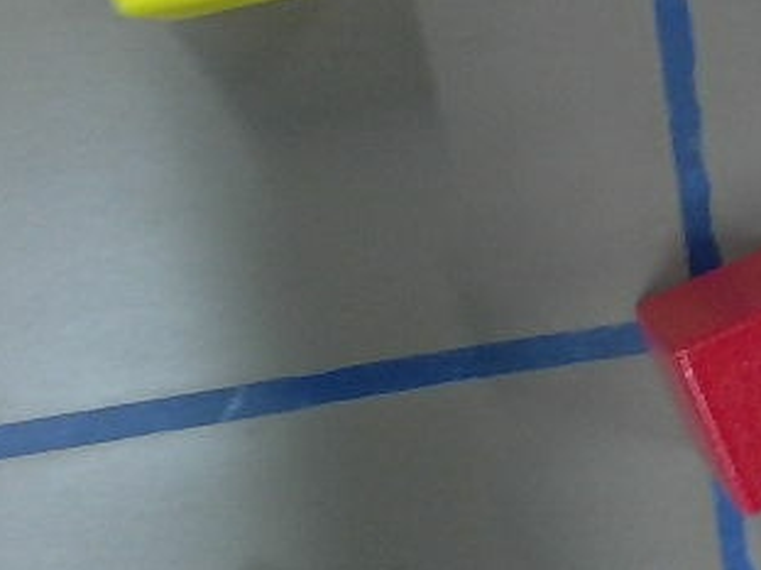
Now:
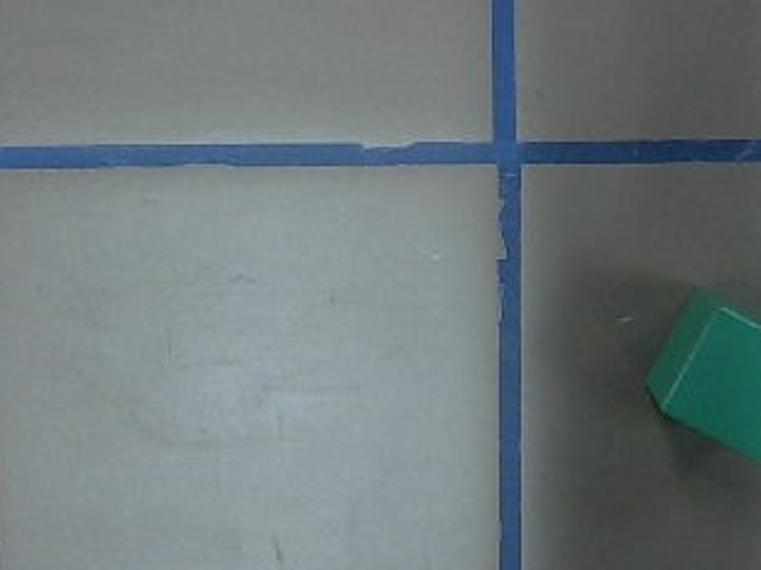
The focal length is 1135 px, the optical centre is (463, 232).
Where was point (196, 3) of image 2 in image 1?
out of view
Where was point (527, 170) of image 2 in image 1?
out of view
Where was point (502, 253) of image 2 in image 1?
out of view
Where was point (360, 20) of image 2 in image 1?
out of view
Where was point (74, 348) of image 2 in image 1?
out of view
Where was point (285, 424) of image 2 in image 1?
out of view
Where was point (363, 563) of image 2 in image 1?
out of view
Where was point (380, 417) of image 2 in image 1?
out of view
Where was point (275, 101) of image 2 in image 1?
out of view
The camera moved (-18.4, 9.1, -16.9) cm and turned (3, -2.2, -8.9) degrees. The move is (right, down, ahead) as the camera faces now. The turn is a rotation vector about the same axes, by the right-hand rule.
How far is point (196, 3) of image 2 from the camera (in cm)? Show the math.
Same point in image 1: out of view, so can't triangulate
Depth ≈ 48.8 cm
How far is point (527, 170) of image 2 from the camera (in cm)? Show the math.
Same point in image 1: out of view, so can't triangulate
Depth ≈ 49.3 cm
